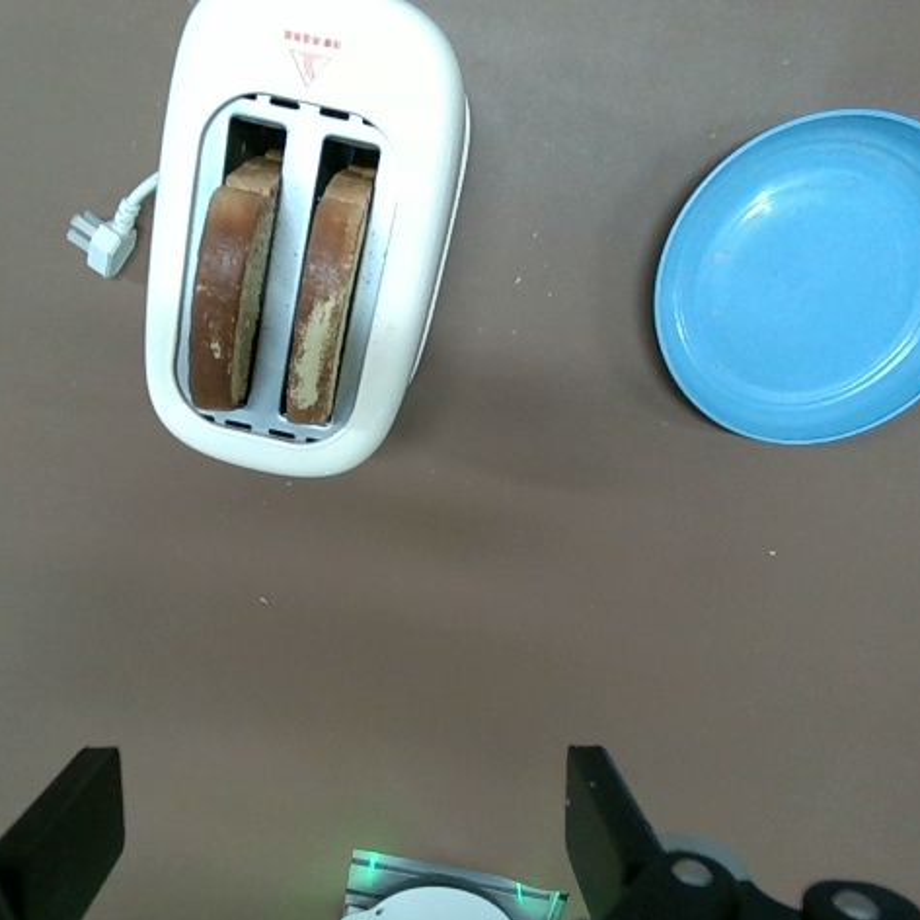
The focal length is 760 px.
[request] Give the fingertip-relative position of the slice seen at (338, 232), gripper frame.
(A) left by 12 mm, down by 144 mm, forward by 140 mm (B) left by 12 mm, up by 144 mm, forward by 140 mm
[reply] B
